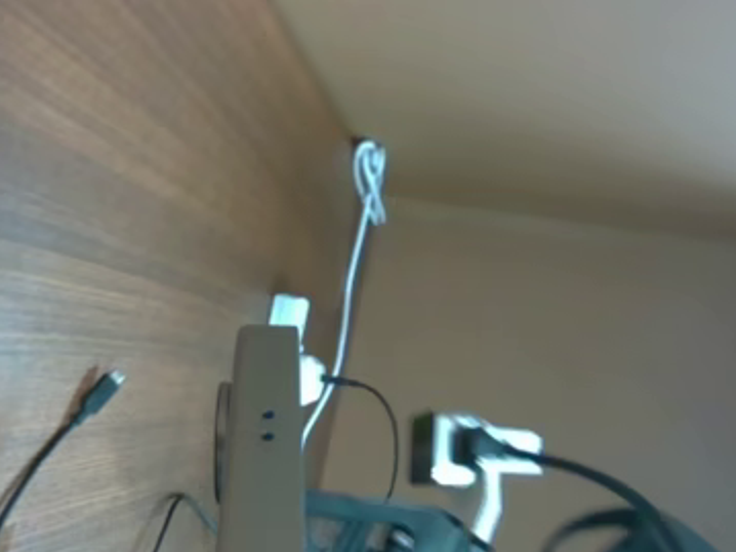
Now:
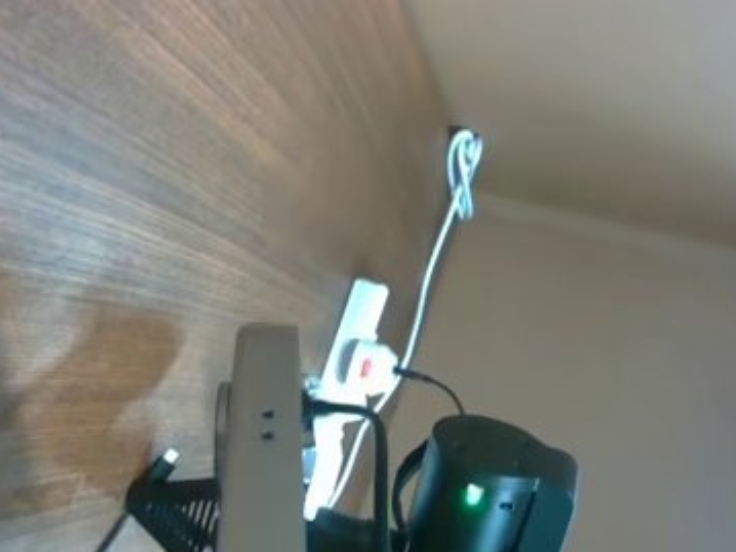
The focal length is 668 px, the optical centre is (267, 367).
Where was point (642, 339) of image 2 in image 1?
[556, 320]
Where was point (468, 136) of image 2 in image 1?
[371, 146]
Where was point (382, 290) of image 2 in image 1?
[303, 303]
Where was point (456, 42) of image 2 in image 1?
[342, 62]
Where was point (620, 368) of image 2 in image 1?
[539, 349]
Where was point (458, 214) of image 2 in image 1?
[371, 220]
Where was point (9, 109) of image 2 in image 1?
out of view
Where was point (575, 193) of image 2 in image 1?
[477, 190]
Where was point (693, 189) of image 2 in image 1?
[581, 177]
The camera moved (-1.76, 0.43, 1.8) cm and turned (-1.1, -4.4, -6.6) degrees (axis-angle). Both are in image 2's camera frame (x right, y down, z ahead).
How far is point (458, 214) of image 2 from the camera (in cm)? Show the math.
In image 1: (371, 220)
Lens distortion: small
Corrected for the turn = (371, 220) rotated by (1.1, 4.4, 6.6) degrees = (442, 220)
Disparity in x = 442 - 458 = -16 px
Pixels from centre = 442 - 267 = 175 px
Depth = (focal length * move right - pixels from centre * move ahead) / disparity = (668 * (-1.76) - 175 * 1.8) / (-16) = (-1175.68 - 315) / (-16) = -1490.68 / (-16) = 93.2 cm
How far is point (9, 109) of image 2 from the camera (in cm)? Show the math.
In image 1: out of view, so can't triangulate
Depth by eye: about 23.1 cm
